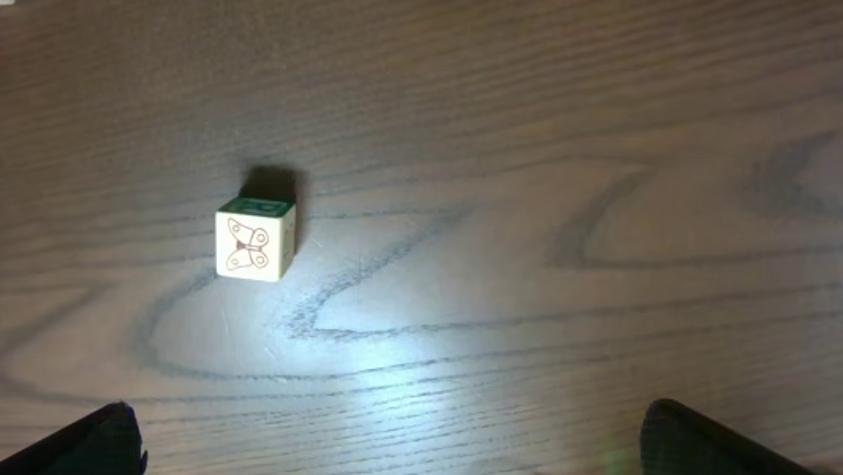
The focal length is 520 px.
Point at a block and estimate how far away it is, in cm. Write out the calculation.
Position in the image: (255, 222)
Endpoints: (255, 198), (255, 279)
Apparent size = 279 - 198 = 81 px
Real size ≈ 3.7 cm
Depth = focal length × real size / apparent size = 520 × 3.7 / 81 = 23.8 cm
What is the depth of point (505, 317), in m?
0.27
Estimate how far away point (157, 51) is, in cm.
23.3
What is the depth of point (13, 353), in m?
0.29
